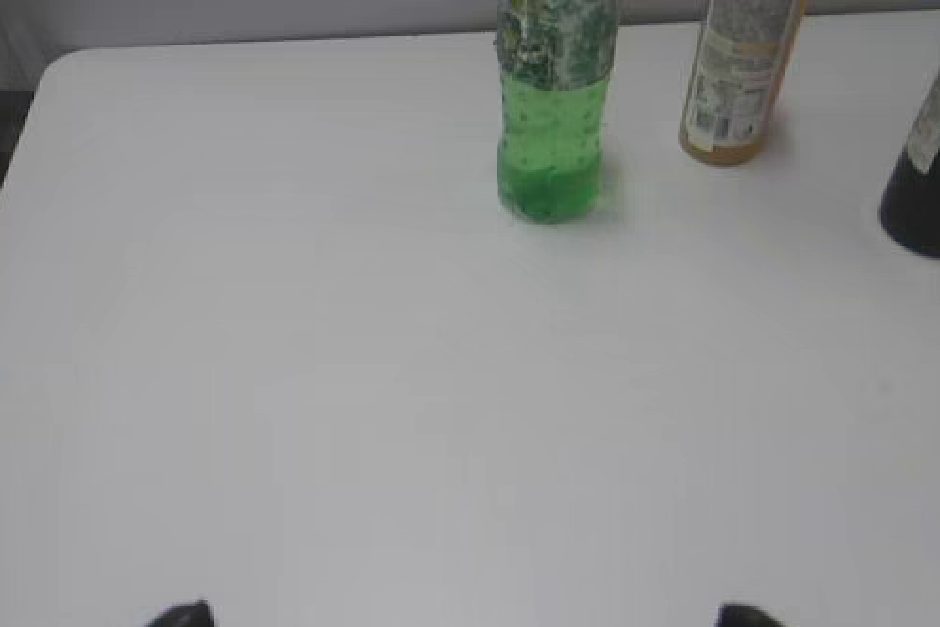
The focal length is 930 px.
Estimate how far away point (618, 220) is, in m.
0.57
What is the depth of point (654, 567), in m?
0.44
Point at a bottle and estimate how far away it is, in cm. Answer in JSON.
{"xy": [556, 46], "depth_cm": 47.1}
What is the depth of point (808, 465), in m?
0.47
